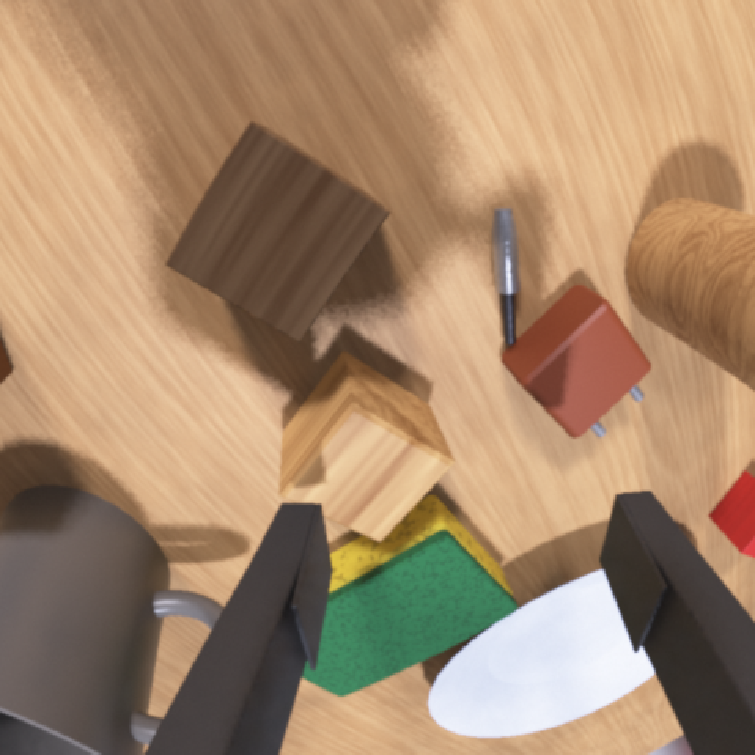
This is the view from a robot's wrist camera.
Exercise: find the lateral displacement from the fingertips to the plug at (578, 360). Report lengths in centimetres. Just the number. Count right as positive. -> +3.6
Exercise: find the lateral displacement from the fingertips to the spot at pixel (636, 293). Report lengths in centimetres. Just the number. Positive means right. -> +6.2
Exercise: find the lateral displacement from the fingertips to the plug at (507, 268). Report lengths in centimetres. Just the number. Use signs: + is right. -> +1.5
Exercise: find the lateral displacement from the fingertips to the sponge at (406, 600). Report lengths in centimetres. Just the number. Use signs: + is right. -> -1.6
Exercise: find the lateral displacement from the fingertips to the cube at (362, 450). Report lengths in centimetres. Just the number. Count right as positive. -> -2.6
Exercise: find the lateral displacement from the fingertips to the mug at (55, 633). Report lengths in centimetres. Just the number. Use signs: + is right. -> -11.5
